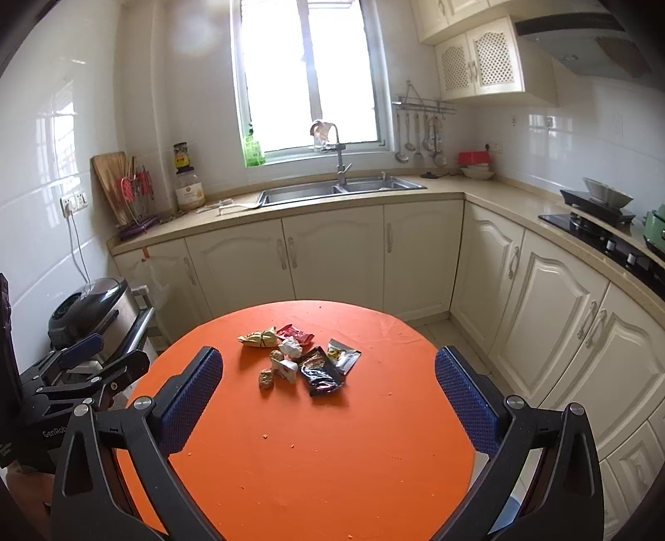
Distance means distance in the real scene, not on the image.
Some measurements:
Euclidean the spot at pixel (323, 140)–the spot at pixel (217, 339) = 43 inches
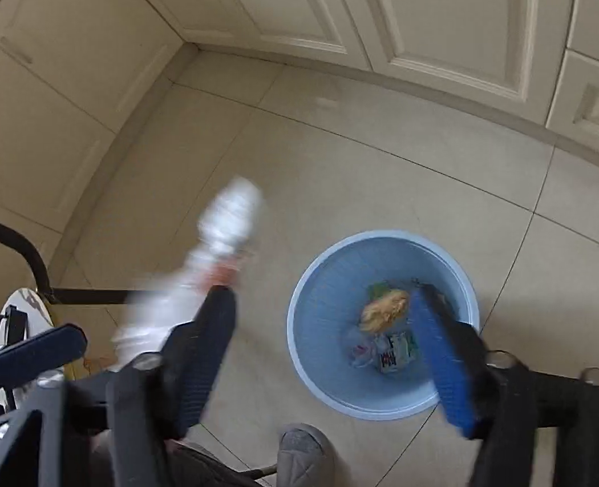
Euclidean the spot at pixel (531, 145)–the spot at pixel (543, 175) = 3 inches
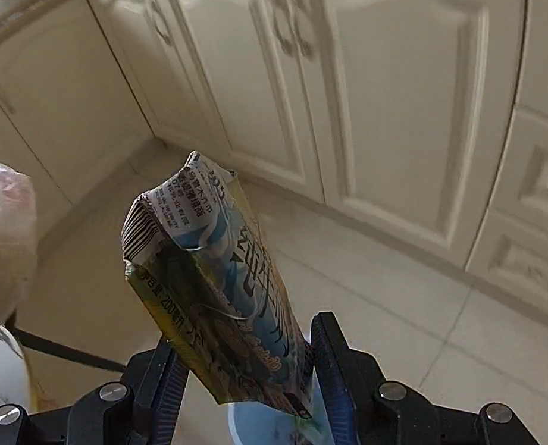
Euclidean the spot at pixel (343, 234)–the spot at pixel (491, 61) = 24 inches
